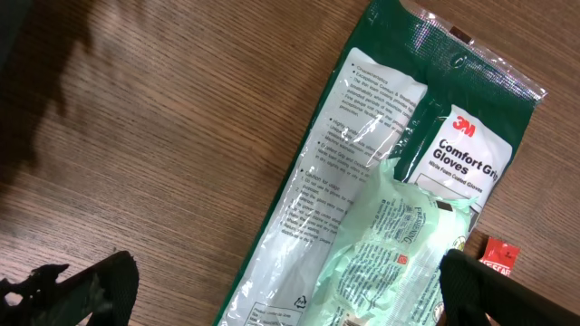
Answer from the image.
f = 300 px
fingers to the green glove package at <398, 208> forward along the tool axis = 5.5 cm
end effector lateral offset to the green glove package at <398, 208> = 5.6 cm right
